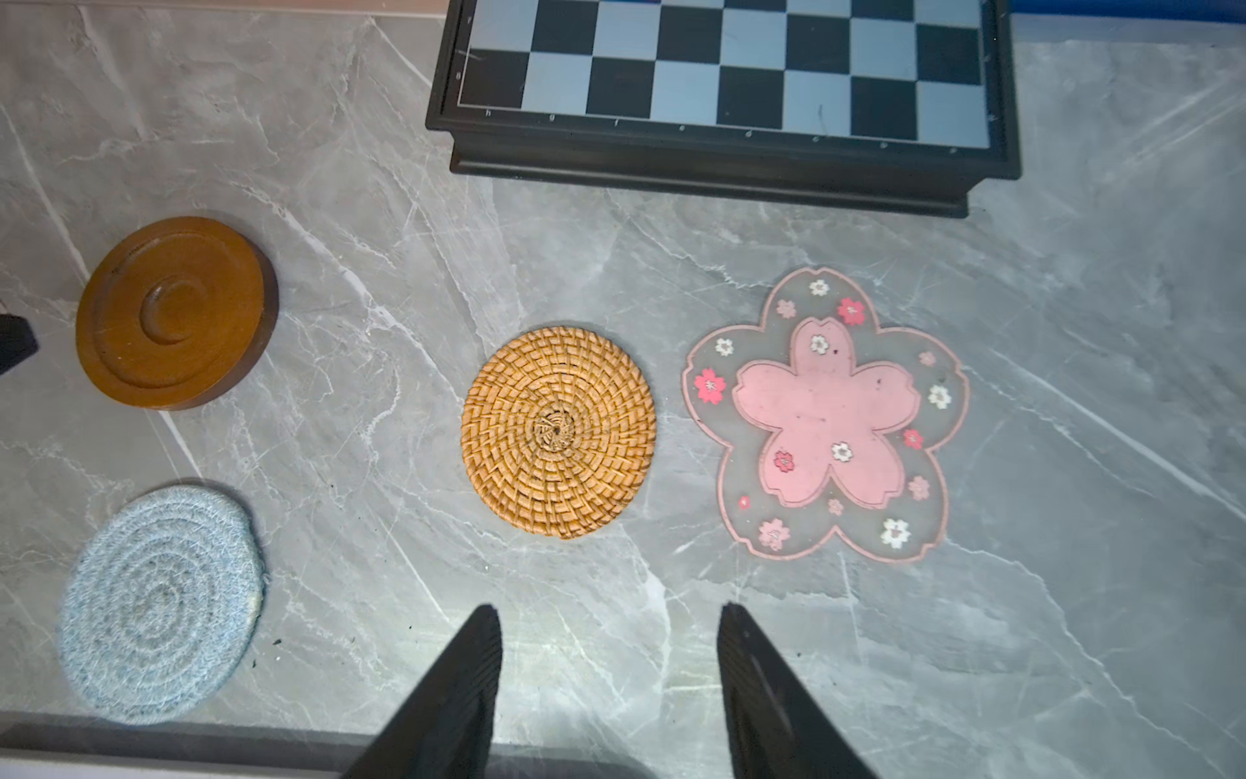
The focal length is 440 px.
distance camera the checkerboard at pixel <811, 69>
24 centimetres
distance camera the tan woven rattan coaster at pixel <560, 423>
24 centimetres
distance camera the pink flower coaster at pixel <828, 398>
24 centimetres
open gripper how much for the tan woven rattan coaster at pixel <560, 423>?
11 centimetres
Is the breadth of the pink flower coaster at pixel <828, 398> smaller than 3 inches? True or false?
false
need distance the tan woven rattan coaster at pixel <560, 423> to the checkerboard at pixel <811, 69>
23 centimetres
